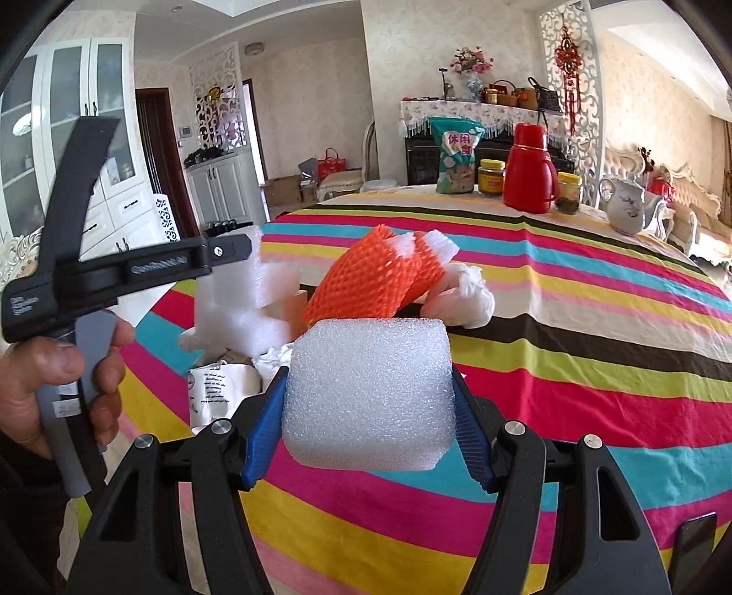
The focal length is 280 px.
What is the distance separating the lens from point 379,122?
2287 mm

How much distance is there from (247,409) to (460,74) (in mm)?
2893

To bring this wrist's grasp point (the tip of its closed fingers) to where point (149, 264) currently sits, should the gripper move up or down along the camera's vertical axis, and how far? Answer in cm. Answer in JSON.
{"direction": "up", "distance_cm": 5.4}

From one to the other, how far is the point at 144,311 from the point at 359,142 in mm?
3404

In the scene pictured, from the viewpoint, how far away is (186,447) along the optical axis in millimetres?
64

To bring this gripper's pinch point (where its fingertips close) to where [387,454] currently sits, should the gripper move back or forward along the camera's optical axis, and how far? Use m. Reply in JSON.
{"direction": "back", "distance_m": 0.035}

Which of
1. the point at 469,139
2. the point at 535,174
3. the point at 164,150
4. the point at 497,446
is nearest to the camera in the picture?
the point at 497,446

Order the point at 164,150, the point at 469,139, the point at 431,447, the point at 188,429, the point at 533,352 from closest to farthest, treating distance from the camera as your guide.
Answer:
1. the point at 431,447
2. the point at 188,429
3. the point at 533,352
4. the point at 469,139
5. the point at 164,150

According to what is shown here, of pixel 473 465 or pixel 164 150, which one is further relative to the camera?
pixel 164 150

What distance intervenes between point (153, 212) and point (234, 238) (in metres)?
2.027

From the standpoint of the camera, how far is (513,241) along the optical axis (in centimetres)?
47.6

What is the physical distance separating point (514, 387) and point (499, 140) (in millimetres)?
2475

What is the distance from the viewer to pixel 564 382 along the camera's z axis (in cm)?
22.0

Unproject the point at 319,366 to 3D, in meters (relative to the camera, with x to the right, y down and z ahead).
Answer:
(-0.020, 0.026, 0.113)

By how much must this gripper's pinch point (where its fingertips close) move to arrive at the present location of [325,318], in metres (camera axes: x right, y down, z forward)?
(-0.040, -0.021, 0.129)

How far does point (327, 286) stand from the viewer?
0.848ft

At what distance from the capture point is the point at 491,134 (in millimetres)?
1933

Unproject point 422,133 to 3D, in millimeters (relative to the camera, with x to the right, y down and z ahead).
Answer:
(451, -1403, 2017)

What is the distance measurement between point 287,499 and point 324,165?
4061 millimetres

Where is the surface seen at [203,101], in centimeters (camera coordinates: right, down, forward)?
(-202.8, -247.3, 236.4)

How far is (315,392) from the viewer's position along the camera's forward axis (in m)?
0.106

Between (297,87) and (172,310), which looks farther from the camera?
(297,87)

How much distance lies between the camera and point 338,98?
318.0 cm

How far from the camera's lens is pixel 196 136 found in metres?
2.611

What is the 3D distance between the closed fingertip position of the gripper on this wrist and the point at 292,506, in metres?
0.129

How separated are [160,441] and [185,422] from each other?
3.7 centimetres

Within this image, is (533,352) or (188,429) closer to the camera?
(188,429)
